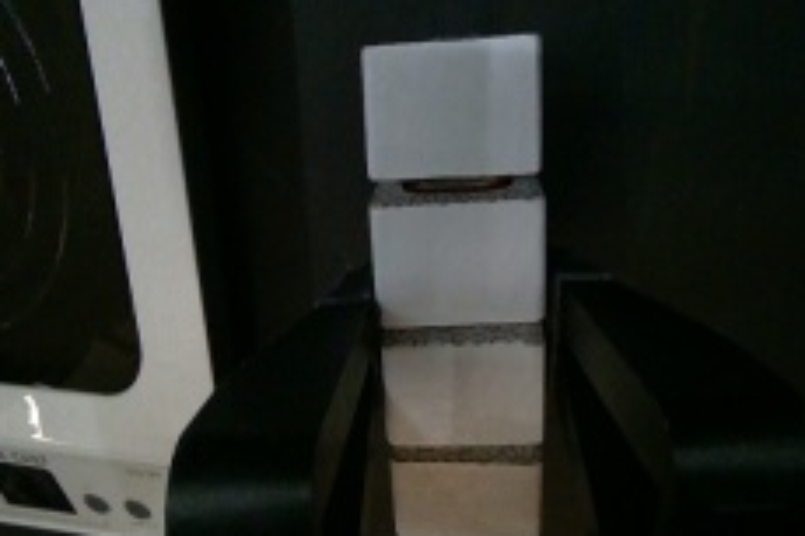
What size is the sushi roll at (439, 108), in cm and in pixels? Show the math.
Physical span: about 3.4 cm
Edge pixels: (366, 111), (541, 105)
Span in the image = sqrt((541 - 366)^2 + (111 - 105)^2) = 175 px
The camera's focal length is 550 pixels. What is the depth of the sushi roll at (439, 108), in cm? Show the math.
Distance from the camera = focal length * physical span / span in the image = 550 * 3.4 / 175 = 10.7 cm
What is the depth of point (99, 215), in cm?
14.5
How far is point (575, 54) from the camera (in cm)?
14.3
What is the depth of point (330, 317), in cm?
10.9
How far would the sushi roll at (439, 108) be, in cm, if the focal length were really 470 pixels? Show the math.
Distance from the camera = focal length * physical span / span in the image = 470 * 3.4 / 175 = 9.1 cm
